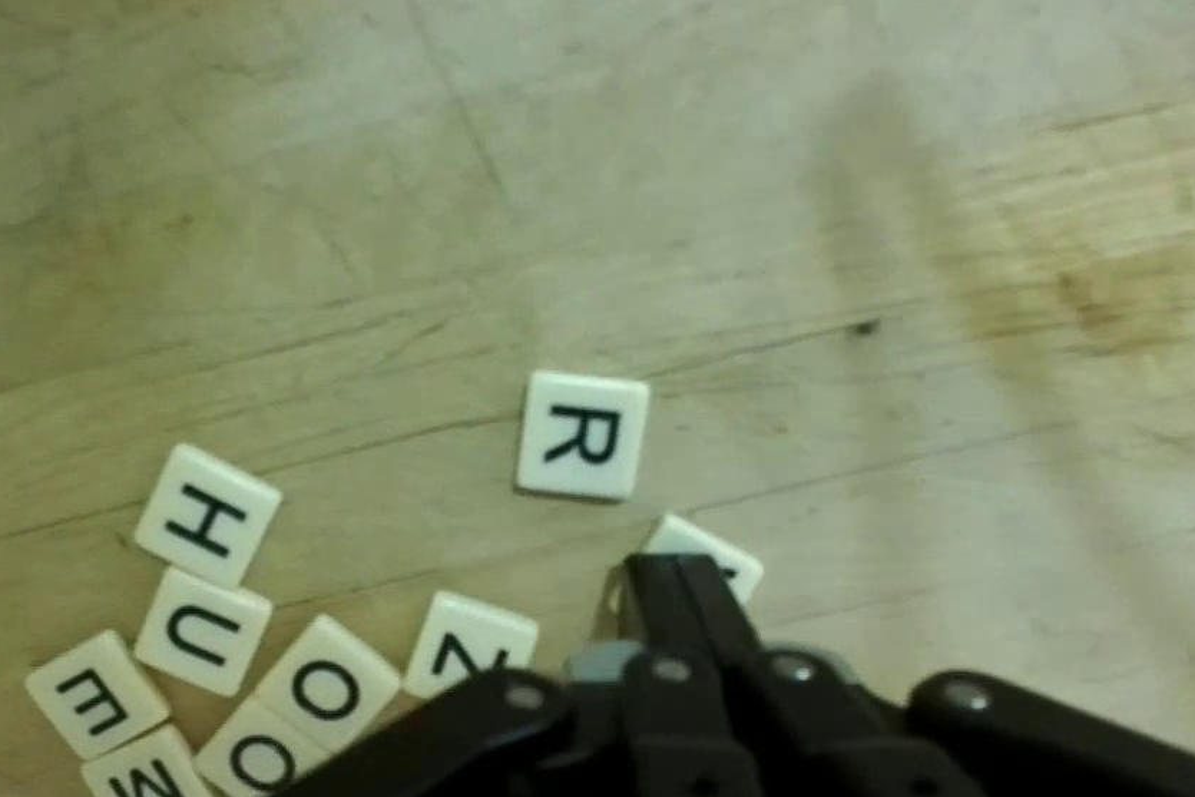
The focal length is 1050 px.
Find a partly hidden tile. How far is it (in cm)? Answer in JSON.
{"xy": [699, 542], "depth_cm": 17.2}
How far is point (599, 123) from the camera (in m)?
0.154
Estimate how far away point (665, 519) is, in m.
0.172
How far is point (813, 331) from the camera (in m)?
0.162
